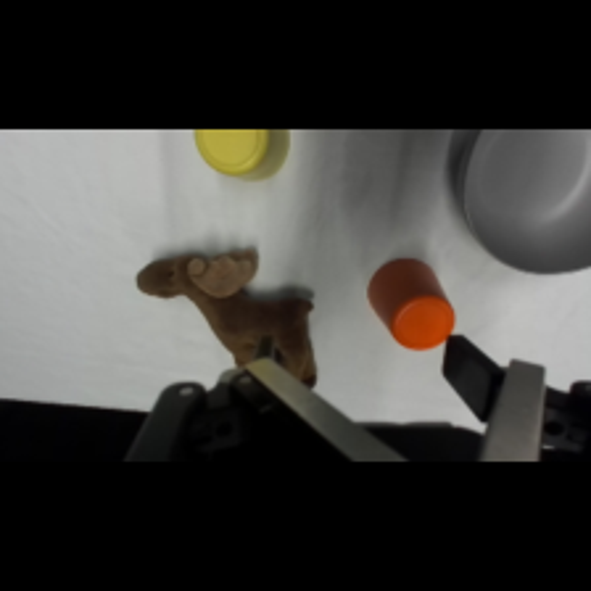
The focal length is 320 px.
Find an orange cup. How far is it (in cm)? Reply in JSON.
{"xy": [410, 304], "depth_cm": 29.1}
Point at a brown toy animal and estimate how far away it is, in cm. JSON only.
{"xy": [238, 307], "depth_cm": 33.7}
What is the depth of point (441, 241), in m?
0.341
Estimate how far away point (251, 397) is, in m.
0.102
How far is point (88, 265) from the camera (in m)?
0.376
